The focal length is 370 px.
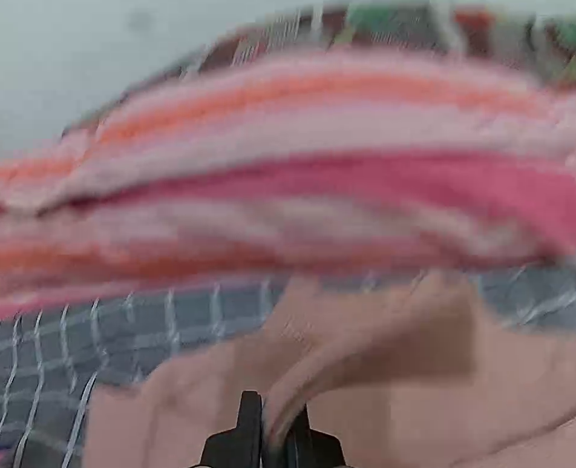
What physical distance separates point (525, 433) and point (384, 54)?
0.34 m

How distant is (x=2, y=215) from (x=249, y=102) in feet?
1.25

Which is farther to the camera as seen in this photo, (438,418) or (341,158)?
(341,158)

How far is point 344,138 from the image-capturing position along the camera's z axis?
0.29 metres

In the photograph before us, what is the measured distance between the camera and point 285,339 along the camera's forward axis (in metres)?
0.26

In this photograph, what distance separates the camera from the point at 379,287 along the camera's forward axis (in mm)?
281

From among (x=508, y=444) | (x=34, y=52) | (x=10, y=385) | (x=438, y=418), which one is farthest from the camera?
(x=34, y=52)

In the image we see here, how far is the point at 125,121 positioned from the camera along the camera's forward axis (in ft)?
1.19

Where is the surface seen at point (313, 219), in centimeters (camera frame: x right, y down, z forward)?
(2.1, -1.2, 31.2)

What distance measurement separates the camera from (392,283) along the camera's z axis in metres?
0.28

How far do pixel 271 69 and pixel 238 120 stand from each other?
0.07m

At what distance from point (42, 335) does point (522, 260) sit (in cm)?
46.7

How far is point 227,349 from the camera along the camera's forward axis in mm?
275

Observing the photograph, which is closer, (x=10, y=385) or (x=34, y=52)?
(x=10, y=385)

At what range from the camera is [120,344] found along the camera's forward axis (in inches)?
11.94

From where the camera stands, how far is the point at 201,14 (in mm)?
483

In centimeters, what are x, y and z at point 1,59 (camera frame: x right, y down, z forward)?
(-64.7, -45.7, 61.6)

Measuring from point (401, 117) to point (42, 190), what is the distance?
0.39m

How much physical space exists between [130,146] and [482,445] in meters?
0.38

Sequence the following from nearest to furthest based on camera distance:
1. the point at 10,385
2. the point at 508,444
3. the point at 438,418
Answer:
the point at 508,444
the point at 438,418
the point at 10,385

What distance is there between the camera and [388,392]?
22.2 centimetres

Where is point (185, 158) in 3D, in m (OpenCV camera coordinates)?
(-0.089, -0.068, 0.318)

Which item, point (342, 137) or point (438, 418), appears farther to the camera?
point (342, 137)
